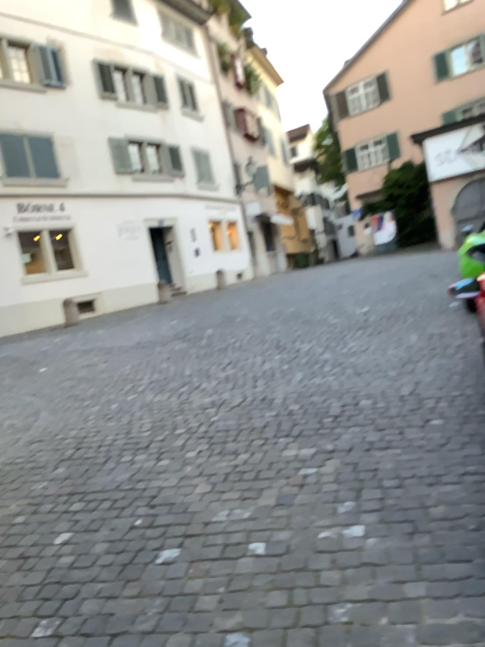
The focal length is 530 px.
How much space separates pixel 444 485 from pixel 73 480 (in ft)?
7.83

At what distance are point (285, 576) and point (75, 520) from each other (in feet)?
4.64

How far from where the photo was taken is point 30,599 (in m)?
2.33

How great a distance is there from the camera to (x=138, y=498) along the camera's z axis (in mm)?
3141

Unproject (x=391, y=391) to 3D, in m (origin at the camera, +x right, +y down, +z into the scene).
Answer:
(1.17, 0.59, 4.13)

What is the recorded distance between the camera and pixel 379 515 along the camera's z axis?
244cm

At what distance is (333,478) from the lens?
2.90 m

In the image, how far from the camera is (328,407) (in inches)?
161

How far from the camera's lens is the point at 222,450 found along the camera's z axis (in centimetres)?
366

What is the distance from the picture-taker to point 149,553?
99.1 inches

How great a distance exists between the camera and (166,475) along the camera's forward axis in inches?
134

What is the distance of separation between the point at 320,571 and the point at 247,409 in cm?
236

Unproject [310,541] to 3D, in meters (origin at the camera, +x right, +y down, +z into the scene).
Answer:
(0.31, 0.99, 2.35)

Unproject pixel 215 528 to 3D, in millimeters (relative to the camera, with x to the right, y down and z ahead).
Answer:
(-132, 1048, 2623)

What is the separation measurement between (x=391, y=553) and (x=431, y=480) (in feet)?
2.11

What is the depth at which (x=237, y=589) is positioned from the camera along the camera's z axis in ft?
6.98
